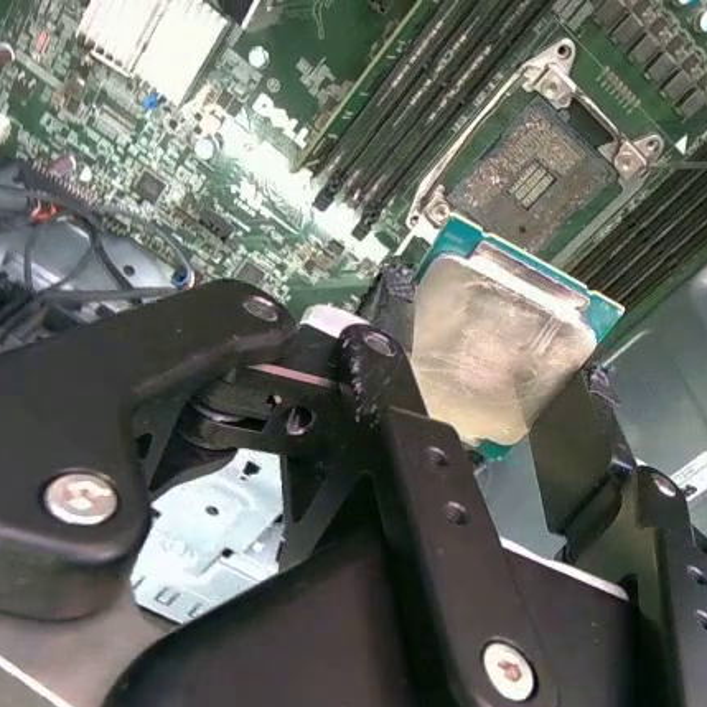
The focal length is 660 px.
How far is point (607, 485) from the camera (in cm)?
12.4
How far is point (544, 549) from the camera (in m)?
0.284
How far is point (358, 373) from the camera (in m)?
0.103
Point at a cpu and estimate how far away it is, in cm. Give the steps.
Position in the image: (498, 346)
Edge pixels: (414, 298), (561, 385)
Span in pixels = sqrt((561 - 414)**2 + (385 - 298)**2) = 171 px
True span ~ 4.0 cm
Distance from the camera = focal length * true span / span in pixels = 660 * 4.0 / 171 = 15.4 cm
